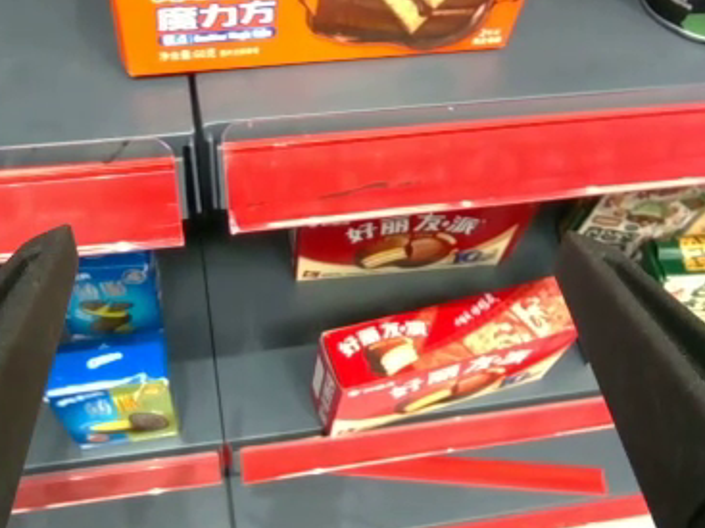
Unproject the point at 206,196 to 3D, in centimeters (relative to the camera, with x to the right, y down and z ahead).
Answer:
(-7.2, -3.3, 29.6)

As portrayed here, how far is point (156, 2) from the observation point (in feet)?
0.85

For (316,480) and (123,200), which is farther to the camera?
(316,480)

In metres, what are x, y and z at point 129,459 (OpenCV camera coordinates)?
(-0.214, 0.188, 0.573)

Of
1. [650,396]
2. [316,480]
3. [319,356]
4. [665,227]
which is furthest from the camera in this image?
[316,480]

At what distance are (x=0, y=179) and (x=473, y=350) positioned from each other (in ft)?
1.40

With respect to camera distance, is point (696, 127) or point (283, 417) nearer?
point (696, 127)

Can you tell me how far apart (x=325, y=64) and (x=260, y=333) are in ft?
1.34

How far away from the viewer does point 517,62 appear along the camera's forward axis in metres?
0.32

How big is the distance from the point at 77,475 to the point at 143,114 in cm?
43.0

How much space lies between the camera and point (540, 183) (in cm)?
31.9

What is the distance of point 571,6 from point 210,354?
1.522 ft

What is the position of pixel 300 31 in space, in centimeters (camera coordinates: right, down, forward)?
(-2.5, -10.8, 28.8)

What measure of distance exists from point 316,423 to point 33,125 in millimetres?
434

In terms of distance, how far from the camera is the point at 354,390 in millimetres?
543

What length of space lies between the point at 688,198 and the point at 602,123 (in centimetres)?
45.0

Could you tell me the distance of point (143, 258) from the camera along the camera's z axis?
543mm

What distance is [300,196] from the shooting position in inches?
11.61

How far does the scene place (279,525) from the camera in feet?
2.97

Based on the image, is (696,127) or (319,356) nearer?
(696,127)

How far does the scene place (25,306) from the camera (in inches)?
3.62

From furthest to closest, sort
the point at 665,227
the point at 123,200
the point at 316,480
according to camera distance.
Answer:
the point at 316,480 → the point at 665,227 → the point at 123,200

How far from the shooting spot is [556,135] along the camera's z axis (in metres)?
0.31
